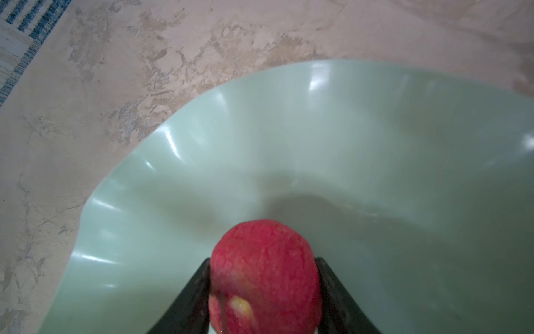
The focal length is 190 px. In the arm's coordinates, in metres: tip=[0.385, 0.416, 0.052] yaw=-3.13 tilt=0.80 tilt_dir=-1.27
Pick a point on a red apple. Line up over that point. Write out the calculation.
Red apple: at (264, 240)
Spot straight below the gripper: (262, 272)
Offset right in the picture ≈ 0.006 m
Offset up in the picture ≈ 0.015 m
Picture right, in the arm's axes = (cos(yaw), sin(yaw)) = (cos(-3.13), sin(-3.13)) = (-1.000, -0.012)
Picture up, in the arm's axes = (-sin(yaw), cos(yaw)) = (0.012, -1.000)
Move = offset right × picture right + offset up × picture up = 0.006 × (-1.000, -0.012) + 0.015 × (0.012, -1.000) = (-0.006, -0.015) m
Goal = tip + move = (0.385, 0.416) + (-0.006, -0.015) = (0.379, 0.401) m
Distance to move = √((-0.006)² + (-0.015)²) = 0.016 m
Lined up to begin with (within 0.02 m)? 0.016 < 0.02, so yes
